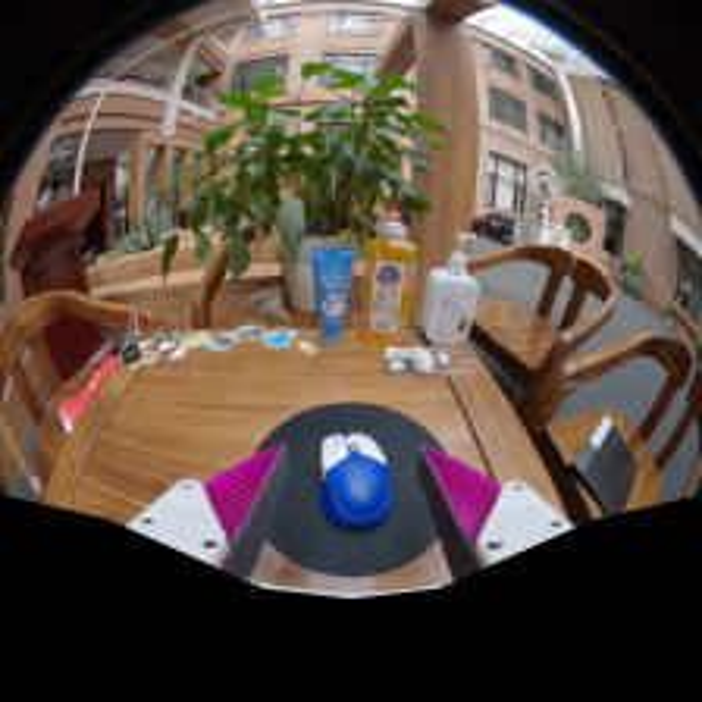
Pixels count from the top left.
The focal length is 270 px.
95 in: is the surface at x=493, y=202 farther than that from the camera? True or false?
true
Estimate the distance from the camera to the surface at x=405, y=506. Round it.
9 in
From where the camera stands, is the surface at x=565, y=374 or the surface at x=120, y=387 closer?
the surface at x=120, y=387
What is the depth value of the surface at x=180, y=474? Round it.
9 in
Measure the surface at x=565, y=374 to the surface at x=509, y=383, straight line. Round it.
37 in
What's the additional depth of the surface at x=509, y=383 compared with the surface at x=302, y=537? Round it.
44 in
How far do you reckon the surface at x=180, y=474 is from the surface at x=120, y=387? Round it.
9 in
